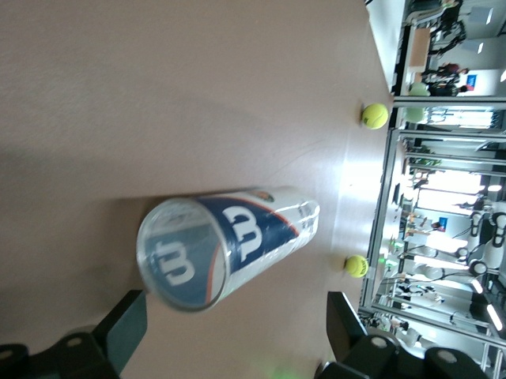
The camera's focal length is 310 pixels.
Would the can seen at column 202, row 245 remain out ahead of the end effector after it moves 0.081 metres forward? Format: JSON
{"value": false}
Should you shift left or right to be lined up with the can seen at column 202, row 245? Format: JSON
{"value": "left"}
